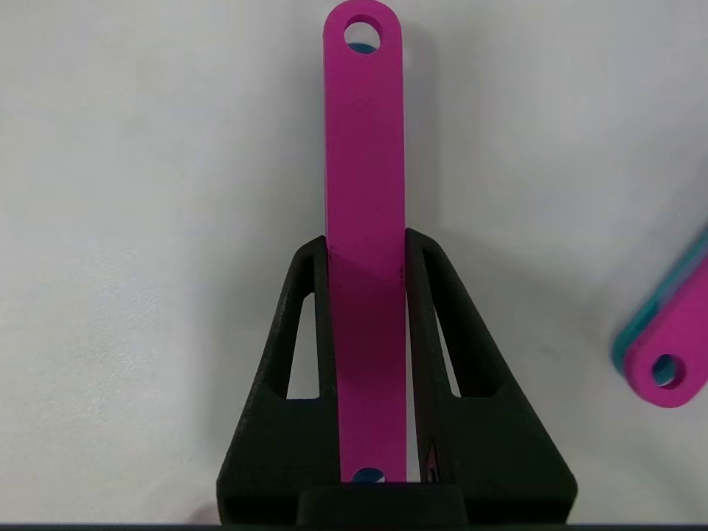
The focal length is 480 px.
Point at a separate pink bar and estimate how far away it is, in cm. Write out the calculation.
Pixel: (362, 76)
Edge pixels: (327, 241), (403, 240)
Size in pixels = √((403 - 327)² + (241 - 240)²) = 76 px
Actual size ≈ 1.9 cm
Depth = focal length × actual size / size in pixels = 480 × 1.9 / 76 = 12.0 cm
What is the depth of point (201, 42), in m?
0.137
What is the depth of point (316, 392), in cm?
13.6
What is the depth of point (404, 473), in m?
0.129
